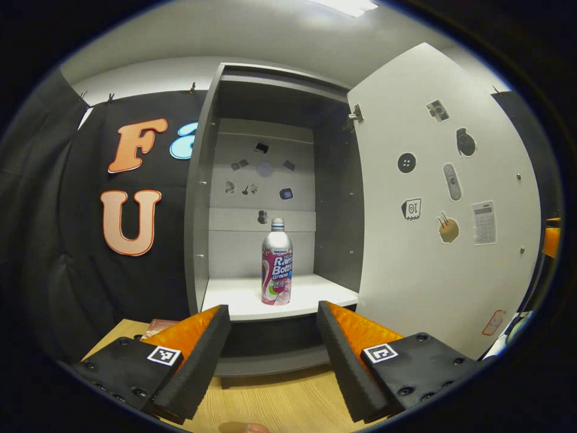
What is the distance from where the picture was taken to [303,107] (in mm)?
509

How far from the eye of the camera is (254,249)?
23.17 inches

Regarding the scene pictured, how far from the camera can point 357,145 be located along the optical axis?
440 mm

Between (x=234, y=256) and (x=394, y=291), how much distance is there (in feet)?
1.510

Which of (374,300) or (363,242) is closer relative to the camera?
(374,300)

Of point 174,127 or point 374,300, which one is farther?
point 174,127

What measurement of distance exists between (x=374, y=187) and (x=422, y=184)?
0.413 ft

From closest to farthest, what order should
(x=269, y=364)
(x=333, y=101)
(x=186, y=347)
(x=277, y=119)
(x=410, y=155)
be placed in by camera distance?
(x=186, y=347)
(x=410, y=155)
(x=269, y=364)
(x=333, y=101)
(x=277, y=119)

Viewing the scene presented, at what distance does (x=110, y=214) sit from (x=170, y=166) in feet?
1.217

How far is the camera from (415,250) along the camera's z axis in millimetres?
269

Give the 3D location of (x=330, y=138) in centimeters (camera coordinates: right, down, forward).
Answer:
(14.1, -29.0, 57.1)

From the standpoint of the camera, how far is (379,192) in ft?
1.194

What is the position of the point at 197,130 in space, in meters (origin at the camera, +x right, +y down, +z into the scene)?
(-0.154, -0.170, 0.275)

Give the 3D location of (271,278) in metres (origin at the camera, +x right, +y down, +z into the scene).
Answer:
(-0.031, 0.139, 0.358)

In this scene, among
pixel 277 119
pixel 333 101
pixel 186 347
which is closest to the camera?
pixel 186 347

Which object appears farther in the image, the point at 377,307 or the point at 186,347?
the point at 377,307

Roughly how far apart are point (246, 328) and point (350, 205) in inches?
21.50

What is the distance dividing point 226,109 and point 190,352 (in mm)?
675

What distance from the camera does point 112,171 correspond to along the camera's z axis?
572 millimetres

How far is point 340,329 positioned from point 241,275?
0.526 metres

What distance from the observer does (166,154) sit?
665mm

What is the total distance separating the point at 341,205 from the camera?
0.515 meters

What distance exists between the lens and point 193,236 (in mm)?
266
